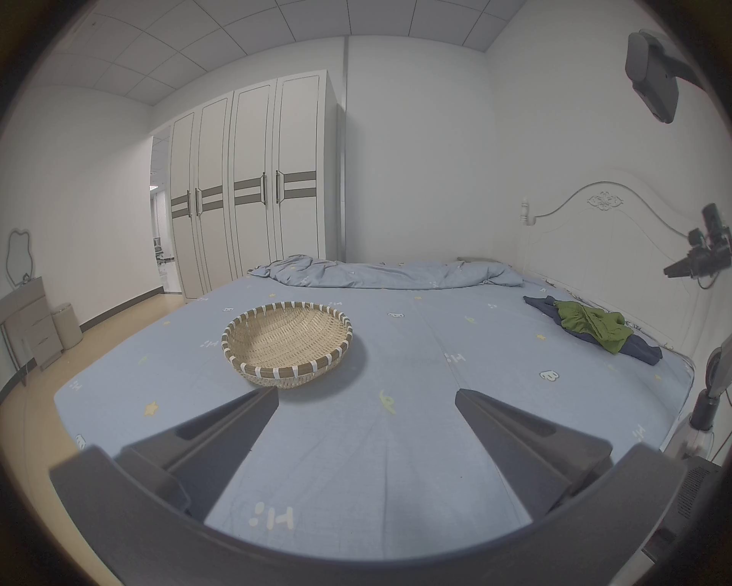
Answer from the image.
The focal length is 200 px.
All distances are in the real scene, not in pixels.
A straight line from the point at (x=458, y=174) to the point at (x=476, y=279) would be 130.9 centimeters long.
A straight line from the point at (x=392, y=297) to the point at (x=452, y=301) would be 23.8 centimeters long.
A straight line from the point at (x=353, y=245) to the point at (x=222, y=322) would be 149.6 centimeters long.
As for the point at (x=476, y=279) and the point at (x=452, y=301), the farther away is the point at (x=476, y=279).
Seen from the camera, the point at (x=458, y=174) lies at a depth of 164.0 centimeters.
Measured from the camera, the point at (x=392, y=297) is 78.3 centimeters away.
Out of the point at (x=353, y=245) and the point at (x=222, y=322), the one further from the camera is the point at (x=353, y=245).
